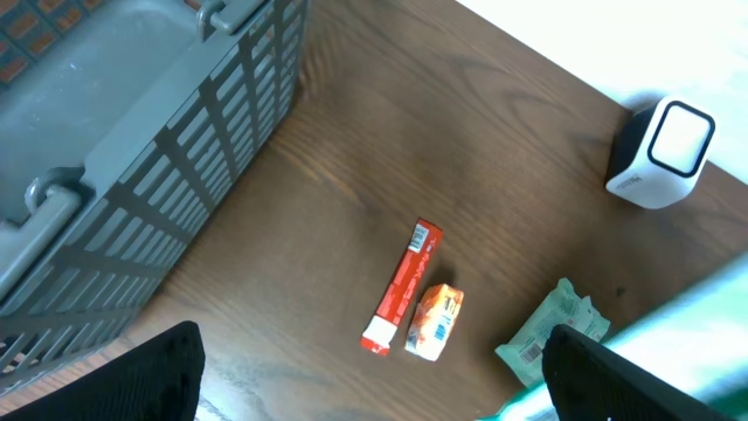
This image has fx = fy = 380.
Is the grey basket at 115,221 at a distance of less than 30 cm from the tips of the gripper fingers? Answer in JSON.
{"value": true}

